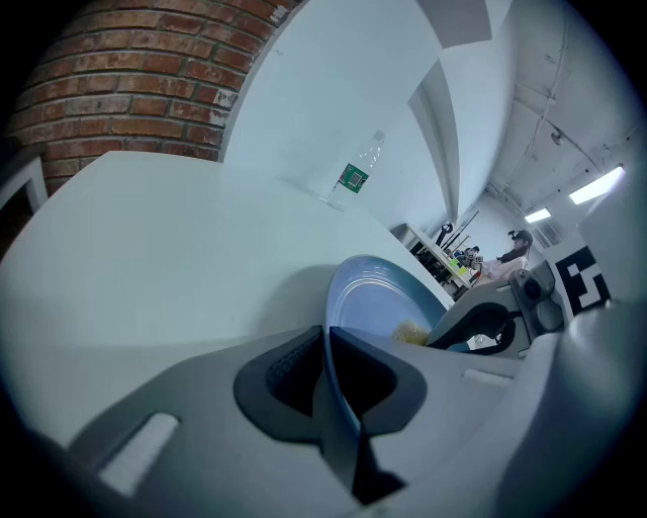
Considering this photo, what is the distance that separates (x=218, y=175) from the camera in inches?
8.89

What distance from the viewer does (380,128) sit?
15.49 inches

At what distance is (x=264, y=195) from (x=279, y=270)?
0.567 ft

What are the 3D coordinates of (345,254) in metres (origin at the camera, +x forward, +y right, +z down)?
(0.246, 0.031, -0.002)

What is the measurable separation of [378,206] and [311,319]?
3.760 ft

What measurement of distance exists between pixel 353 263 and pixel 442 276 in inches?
71.60

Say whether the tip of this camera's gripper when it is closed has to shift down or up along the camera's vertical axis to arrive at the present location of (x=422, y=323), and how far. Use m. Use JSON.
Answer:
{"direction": "down", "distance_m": 0.056}

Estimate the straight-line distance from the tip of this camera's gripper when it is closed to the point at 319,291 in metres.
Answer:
0.053

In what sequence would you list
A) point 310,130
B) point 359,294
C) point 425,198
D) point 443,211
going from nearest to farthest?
1. point 359,294
2. point 310,130
3. point 425,198
4. point 443,211

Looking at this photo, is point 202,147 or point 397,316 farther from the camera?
point 202,147

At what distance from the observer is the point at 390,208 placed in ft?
3.987

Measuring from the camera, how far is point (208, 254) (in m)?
0.117

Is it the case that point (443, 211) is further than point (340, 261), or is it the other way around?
point (443, 211)

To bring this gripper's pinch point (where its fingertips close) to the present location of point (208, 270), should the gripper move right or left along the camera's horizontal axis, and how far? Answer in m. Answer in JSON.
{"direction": "left", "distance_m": 0.105}

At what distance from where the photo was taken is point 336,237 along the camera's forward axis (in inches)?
10.88

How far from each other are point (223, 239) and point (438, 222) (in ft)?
10.221

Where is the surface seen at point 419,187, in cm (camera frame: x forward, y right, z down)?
(118.9, 84.0, -61.5)

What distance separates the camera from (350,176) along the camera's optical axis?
35.4 cm

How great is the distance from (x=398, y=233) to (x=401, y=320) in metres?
1.770

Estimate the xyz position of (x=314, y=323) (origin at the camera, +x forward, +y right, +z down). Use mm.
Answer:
(131, -10, 61)

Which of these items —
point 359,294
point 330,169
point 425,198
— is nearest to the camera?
point 359,294

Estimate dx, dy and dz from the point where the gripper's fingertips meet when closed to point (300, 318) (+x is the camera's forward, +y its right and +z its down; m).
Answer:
(0.014, -0.030, 0.000)

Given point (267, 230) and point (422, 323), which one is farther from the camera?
point (422, 323)

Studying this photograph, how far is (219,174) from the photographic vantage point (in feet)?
0.756

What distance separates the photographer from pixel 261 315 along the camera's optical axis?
0.108 m

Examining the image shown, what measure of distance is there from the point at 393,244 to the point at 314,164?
1.108 ft

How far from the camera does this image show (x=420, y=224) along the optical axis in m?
1.855
